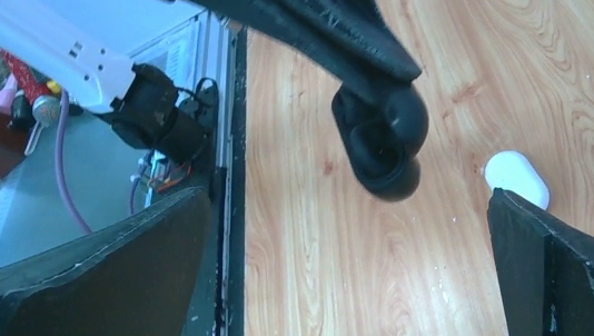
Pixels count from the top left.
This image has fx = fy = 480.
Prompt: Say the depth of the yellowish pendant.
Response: Not visible

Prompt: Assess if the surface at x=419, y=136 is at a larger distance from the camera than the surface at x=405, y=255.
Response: Nope

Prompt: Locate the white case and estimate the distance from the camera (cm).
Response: x=516, y=177, 38.4 cm

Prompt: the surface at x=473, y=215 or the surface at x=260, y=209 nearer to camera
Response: The surface at x=473, y=215

